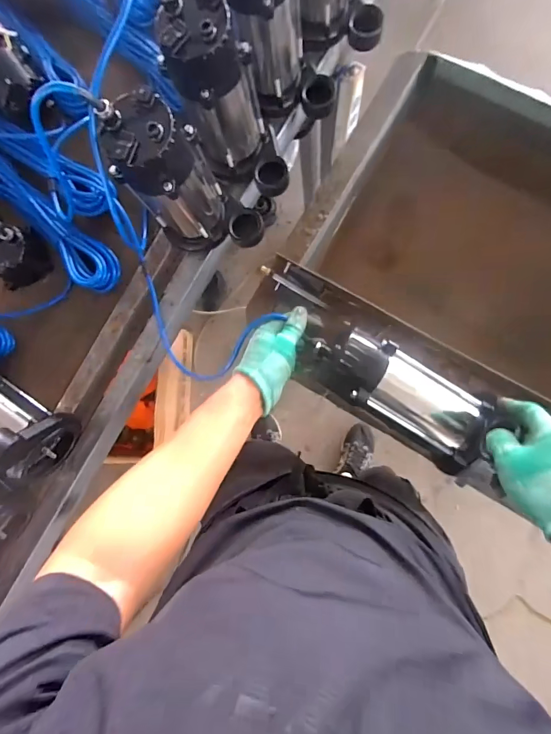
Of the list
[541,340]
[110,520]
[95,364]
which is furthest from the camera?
[541,340]

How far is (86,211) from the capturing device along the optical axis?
62.5 centimetres

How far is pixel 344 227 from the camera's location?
51.87 inches

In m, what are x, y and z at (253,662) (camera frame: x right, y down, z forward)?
(-0.012, 0.167, 0.216)

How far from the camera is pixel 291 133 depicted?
66.7cm

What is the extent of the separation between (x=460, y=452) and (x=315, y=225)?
1.348 feet

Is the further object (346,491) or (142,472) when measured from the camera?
(346,491)

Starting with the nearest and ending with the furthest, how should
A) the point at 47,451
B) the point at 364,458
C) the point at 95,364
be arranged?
the point at 47,451, the point at 95,364, the point at 364,458

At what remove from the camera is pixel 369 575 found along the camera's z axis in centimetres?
31.6

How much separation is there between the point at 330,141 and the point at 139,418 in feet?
3.312

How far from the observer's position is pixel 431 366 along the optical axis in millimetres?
588

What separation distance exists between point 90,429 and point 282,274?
0.416 meters

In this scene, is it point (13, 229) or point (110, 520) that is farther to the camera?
point (13, 229)

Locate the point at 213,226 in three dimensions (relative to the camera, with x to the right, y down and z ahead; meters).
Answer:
(-0.099, -0.224, 0.607)

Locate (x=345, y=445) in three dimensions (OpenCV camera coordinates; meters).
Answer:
(0.243, 0.271, 1.320)

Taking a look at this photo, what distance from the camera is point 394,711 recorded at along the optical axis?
0.201 m

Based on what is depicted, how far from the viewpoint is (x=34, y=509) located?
2.174 feet

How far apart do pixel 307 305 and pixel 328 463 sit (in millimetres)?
833

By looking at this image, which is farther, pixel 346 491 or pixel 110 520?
pixel 346 491

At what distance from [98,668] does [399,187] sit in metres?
1.276

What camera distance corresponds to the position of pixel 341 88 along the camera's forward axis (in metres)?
0.746

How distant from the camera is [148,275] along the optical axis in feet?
2.072

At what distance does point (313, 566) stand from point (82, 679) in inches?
7.01
